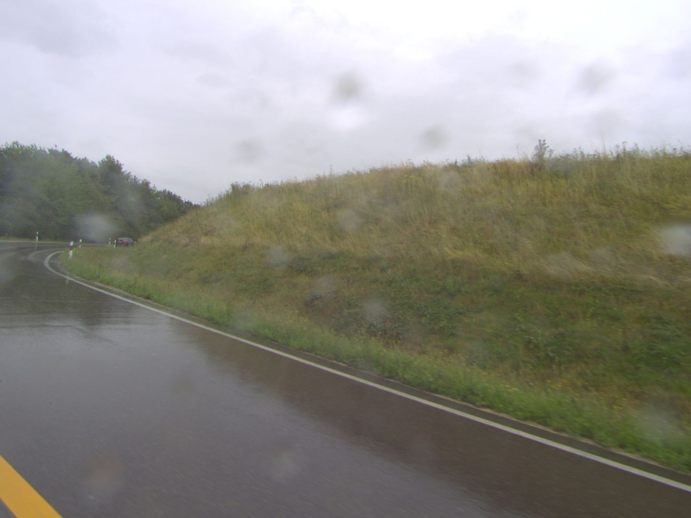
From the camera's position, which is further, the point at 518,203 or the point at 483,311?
the point at 518,203

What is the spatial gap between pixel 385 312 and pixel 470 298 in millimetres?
2168

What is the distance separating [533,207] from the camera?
1340 cm

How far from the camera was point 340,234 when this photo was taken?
52.2 ft

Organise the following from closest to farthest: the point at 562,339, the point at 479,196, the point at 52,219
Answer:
the point at 562,339 → the point at 479,196 → the point at 52,219

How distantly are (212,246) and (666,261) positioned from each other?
17.8 m

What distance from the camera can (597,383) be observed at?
7.20m

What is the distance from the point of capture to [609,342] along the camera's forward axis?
315 inches

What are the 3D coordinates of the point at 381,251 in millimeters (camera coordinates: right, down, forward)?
(1165, -244, 13750)

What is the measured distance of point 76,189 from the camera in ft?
214

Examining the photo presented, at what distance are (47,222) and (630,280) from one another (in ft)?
218

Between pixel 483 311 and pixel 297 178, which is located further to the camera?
pixel 297 178

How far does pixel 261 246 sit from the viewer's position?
709 inches

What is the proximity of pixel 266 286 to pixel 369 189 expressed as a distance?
25.0 feet

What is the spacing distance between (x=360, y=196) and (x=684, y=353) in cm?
1397

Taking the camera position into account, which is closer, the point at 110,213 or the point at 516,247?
the point at 516,247

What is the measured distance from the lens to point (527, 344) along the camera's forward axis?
853 centimetres

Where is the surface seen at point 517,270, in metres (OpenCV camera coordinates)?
(4.39, 0.29, 10.70)

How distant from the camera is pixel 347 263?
45.7ft

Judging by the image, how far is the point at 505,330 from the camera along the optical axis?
9.07 meters

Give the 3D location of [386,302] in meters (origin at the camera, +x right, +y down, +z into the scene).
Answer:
(1.10, 1.13, 11.27)

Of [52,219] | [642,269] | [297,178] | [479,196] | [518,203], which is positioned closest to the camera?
[642,269]

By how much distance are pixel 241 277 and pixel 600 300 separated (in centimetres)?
1145
